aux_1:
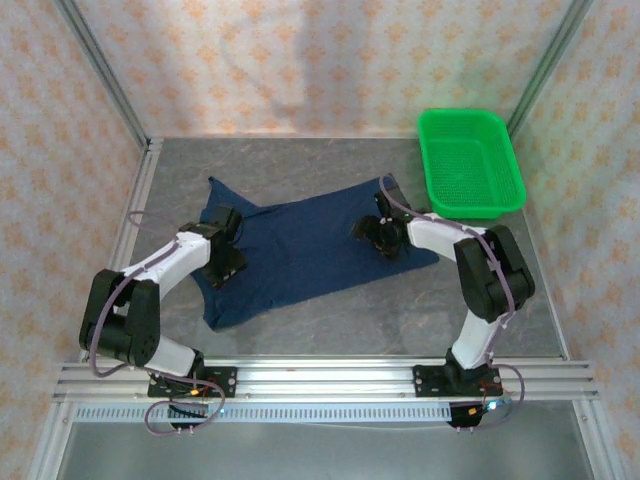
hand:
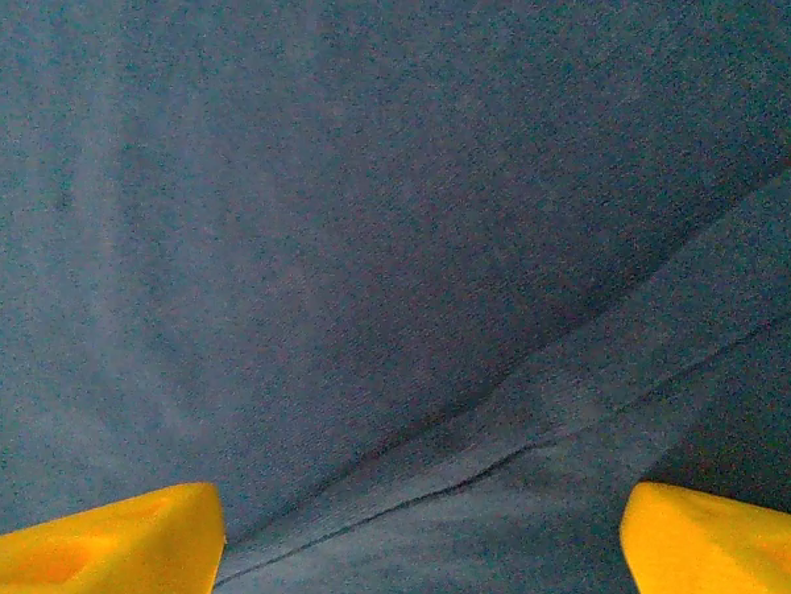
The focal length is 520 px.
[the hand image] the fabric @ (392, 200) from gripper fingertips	2.2 in
